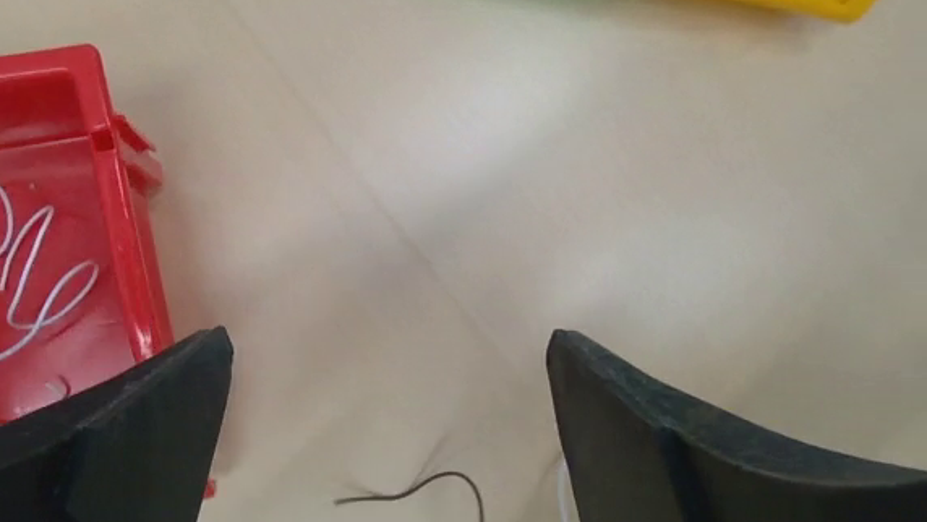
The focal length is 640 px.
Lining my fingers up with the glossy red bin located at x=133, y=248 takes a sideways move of 91 millimeters left.
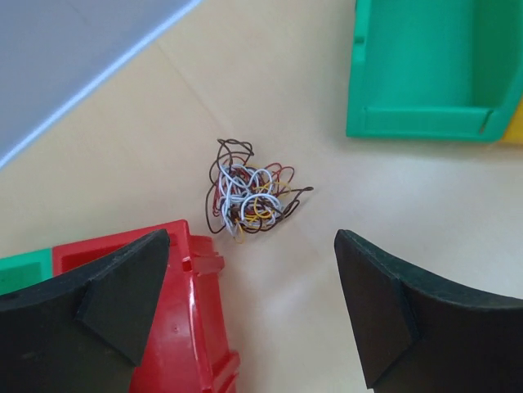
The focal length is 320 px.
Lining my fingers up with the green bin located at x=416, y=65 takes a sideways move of 149 millimeters right.
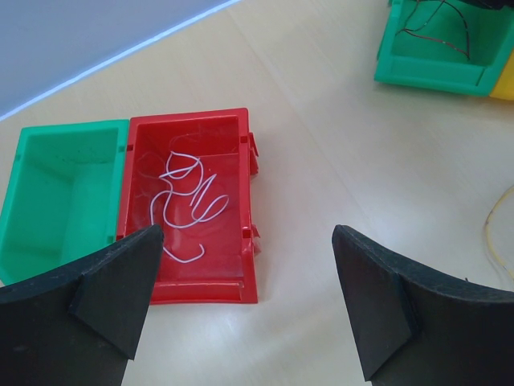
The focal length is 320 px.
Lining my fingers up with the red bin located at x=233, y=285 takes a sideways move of 17 millimeters left.
